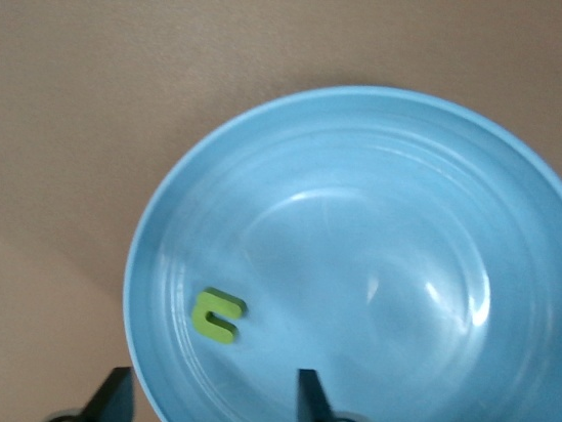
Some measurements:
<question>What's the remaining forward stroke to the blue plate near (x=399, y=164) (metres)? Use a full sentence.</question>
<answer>Ignoring sideways offset, the blue plate near (x=399, y=164) is ahead of the fingertips along the approach axis by 0.013m.</answer>
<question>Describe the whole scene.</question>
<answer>A round, shiny light blue plate or shallow bowl sits on a plain tan surface, running out of view at the right and bottom. A small green piece shaped like a letter n or u lies on its left side. Dark gripper tips show along the bottom edge.</answer>
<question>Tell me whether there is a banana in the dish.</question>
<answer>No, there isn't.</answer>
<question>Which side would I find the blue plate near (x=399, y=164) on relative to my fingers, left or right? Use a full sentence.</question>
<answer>In the photo, the blue plate near (x=399, y=164) is found to the right of the gripper.</answer>
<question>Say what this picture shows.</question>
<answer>The picture shows a small green letter-shaped piece in a light blue round dish on a tan surface, seen from above a gripper.</answer>
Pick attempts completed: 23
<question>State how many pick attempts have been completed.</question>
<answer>23 pick attempts</answer>
